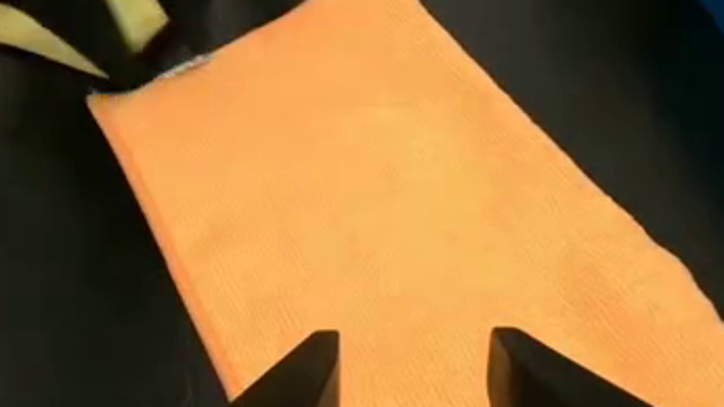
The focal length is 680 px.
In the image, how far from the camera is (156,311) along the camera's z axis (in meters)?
0.25

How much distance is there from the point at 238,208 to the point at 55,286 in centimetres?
7.6

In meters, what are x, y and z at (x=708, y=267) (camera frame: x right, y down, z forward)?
(0.123, 0.023, 0.243)

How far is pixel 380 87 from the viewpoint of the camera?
12.06 inches

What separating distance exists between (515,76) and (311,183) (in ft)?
0.34

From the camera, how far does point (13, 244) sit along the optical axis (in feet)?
0.89

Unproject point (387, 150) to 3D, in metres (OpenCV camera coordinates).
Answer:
(0.010, -0.022, 0.285)

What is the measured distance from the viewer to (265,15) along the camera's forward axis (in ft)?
1.12

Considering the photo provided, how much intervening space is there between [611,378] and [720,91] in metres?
0.14

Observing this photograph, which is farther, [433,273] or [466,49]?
[466,49]

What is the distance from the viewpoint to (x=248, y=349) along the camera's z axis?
0.773 ft

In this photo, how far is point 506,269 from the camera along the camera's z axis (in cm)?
24.7

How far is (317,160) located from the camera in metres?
0.28

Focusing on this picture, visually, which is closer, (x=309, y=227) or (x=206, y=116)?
(x=309, y=227)

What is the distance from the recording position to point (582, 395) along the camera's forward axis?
0.258 feet

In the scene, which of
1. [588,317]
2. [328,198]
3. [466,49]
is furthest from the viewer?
[466,49]

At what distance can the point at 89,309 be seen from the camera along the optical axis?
0.821ft

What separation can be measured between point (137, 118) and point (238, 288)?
0.10m

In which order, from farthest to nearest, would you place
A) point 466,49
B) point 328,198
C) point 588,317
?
point 466,49 → point 328,198 → point 588,317

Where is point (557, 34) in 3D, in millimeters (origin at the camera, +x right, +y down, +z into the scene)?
(90, -78, 319)

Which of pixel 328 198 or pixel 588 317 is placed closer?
pixel 588 317

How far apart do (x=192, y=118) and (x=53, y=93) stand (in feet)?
0.24

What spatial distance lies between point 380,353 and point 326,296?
30mm
